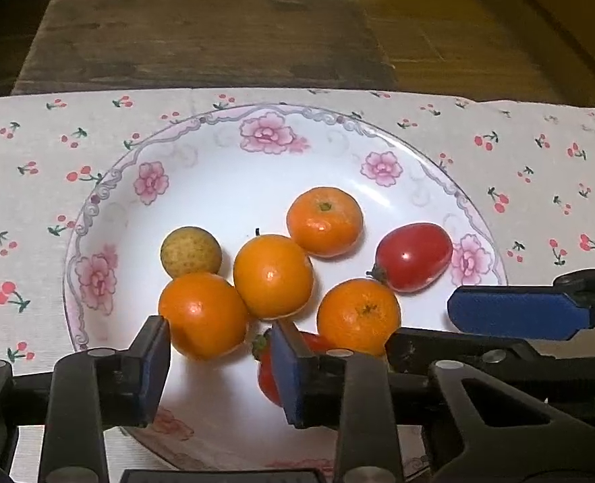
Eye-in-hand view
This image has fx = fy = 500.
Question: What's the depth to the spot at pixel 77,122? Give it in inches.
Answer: I'd estimate 10.5 in.

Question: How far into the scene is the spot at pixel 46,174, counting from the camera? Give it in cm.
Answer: Depth: 24.7 cm.

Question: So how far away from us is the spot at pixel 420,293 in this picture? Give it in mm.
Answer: Around 235 mm.

